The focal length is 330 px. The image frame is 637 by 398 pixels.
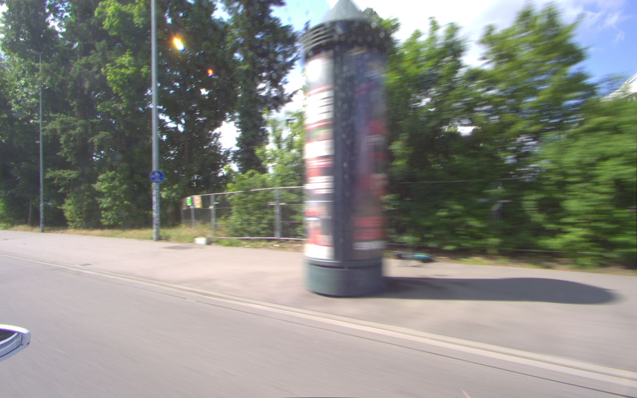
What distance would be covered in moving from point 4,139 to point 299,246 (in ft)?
98.6

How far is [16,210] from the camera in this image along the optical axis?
93.7 feet

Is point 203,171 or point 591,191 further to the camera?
point 203,171

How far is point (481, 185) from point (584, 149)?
2270 millimetres

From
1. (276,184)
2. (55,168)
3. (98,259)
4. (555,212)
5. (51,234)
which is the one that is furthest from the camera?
(55,168)

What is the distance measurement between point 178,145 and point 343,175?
19101 mm

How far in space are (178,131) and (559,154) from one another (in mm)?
19421

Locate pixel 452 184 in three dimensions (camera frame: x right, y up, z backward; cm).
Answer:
(376, 55, -916)

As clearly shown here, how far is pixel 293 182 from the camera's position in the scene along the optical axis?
46.0ft

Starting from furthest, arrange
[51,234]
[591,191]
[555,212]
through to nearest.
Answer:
[51,234], [555,212], [591,191]

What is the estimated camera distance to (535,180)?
8183 mm

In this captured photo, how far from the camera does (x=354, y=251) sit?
536 cm

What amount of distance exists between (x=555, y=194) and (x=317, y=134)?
6.23m

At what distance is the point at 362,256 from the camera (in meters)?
5.43

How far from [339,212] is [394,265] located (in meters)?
3.48

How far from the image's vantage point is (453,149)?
29.0 ft

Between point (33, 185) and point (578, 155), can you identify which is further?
point (33, 185)

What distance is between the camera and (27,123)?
84.6ft

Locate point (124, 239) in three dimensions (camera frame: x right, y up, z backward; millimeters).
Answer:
(-9498, -1603, -15933)

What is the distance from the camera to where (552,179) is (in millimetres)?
7817

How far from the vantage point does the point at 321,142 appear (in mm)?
5567

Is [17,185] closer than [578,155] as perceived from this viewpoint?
No

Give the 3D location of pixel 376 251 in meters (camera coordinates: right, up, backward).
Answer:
(0.98, -0.76, -5.56)
